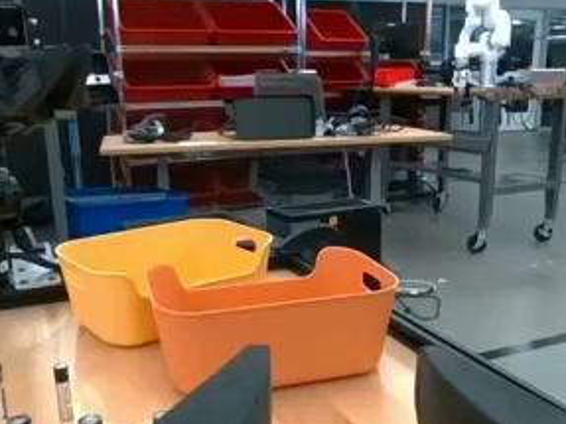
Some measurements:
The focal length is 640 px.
Prompt: Work out whether the point at (294,399) or the point at (233,125) is the more distant one.
Response: It's the point at (233,125).

Prompt: I'd like to know which is nearer the camera: the point at (212,182) or the point at (387,275).
Response: That's the point at (387,275).

Prompt: what is distance of the point at (472,125) to the camera
Response: I'd say 404 centimeters.

Prompt: Which sits closer to the camera, the point at (375,241) or the point at (227,164), in this frame?
Response: The point at (375,241) is nearer the lens.

Prompt: Could you work out the distance between the point at (233,125) and the point at (472,125)?
Response: My estimate is 156 centimeters.

